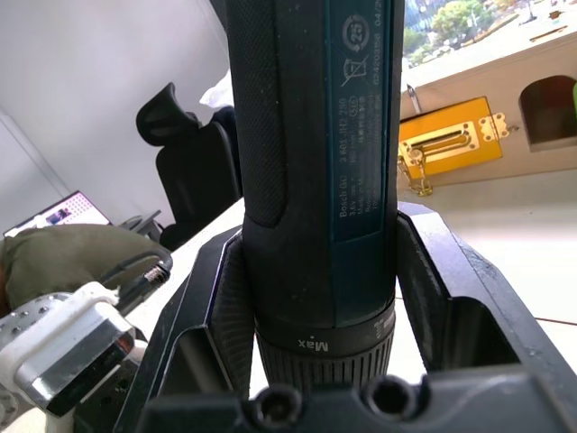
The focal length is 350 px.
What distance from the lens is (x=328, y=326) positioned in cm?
8.0

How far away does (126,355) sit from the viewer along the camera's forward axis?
0.158 metres

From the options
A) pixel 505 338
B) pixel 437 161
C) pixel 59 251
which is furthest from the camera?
pixel 59 251

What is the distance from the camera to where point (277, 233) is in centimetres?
7.3

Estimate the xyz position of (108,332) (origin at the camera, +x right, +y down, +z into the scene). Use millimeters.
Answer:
(-76, 51, 148)

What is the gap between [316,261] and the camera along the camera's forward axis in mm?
73

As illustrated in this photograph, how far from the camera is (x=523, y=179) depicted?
0.363 meters

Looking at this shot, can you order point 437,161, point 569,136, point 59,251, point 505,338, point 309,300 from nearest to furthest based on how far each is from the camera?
point 505,338 < point 309,300 < point 569,136 < point 437,161 < point 59,251

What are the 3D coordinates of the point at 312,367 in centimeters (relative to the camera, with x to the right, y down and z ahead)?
(0.6, 3.7, 8.4)

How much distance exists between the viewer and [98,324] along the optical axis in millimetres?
148

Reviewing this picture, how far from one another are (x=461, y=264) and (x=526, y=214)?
31.3 centimetres

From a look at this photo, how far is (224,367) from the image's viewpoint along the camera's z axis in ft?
0.209

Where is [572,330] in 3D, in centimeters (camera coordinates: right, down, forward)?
(17.2, 7.2, 21.1)

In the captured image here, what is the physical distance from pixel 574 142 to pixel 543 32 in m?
0.104

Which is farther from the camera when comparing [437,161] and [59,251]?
[59,251]

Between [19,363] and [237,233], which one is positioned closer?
[237,233]

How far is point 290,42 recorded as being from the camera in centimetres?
6.0

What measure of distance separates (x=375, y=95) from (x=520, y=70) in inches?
13.05

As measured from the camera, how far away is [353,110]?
64 mm

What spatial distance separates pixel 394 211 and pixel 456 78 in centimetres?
32.4

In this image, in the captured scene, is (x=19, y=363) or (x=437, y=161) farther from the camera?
(x=437, y=161)

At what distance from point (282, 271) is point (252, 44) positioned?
0.045m

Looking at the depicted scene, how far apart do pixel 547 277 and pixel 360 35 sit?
27.1 centimetres
